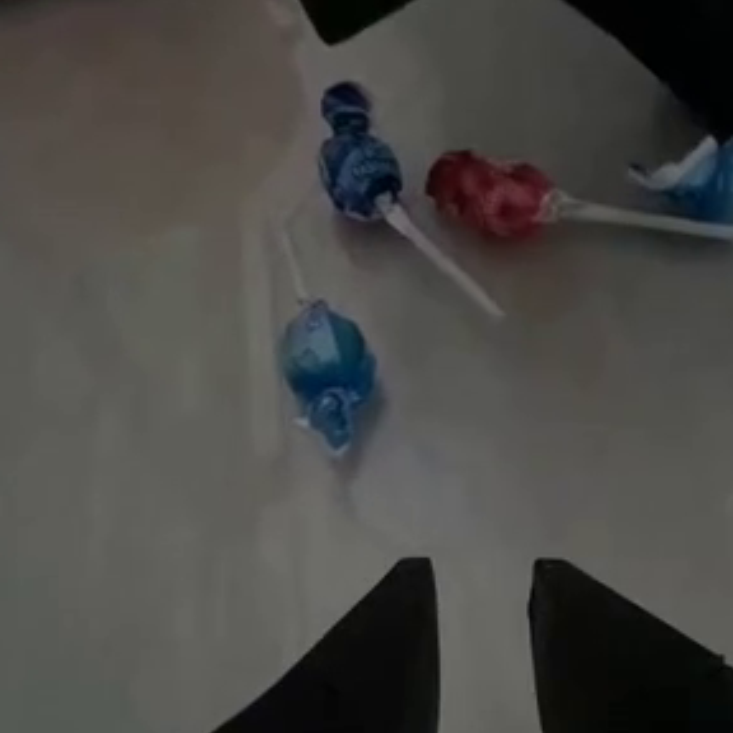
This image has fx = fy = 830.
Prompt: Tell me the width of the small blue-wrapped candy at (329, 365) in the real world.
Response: It's about 0.019 meters across.

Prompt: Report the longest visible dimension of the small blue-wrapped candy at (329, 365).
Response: 0.031 meters end to end.

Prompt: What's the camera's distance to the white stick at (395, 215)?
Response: About 0.205 meters from the camera.

